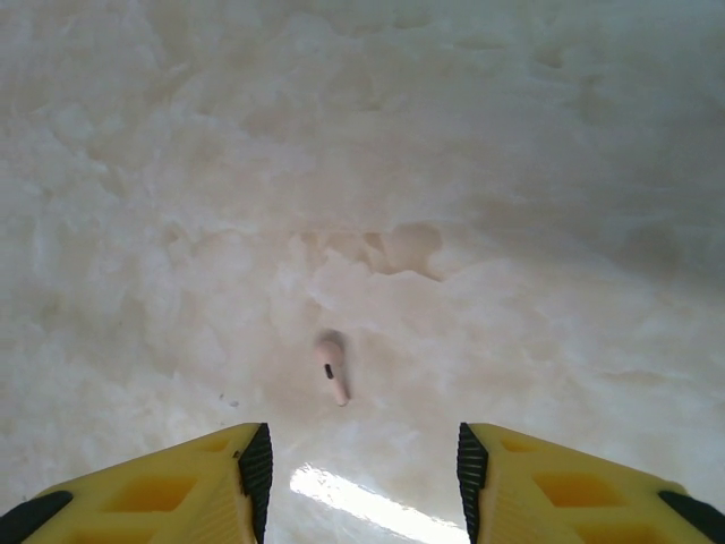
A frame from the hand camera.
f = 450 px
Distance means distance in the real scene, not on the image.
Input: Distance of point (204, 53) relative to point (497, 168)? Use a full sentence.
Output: The real-world distance between point (497, 168) and point (204, 53) is approximately 196 millimetres.
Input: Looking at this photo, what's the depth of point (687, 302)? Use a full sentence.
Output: Point (687, 302) is at a depth of 177 millimetres.
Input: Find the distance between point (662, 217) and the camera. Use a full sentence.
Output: In this image, the depth of point (662, 217) is roughly 182 millimetres.
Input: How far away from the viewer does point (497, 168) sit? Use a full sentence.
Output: Point (497, 168) sits 207 millimetres from the camera.
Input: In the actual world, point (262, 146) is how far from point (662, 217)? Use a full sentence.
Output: Point (262, 146) and point (662, 217) sit about 202 millimetres from each other.
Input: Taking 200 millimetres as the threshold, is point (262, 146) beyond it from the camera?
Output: yep
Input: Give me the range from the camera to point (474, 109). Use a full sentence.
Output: The camera is separated from point (474, 109) by 213 millimetres.
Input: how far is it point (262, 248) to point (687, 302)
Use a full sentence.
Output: From point (262, 248) to point (687, 302) it is 202 millimetres.
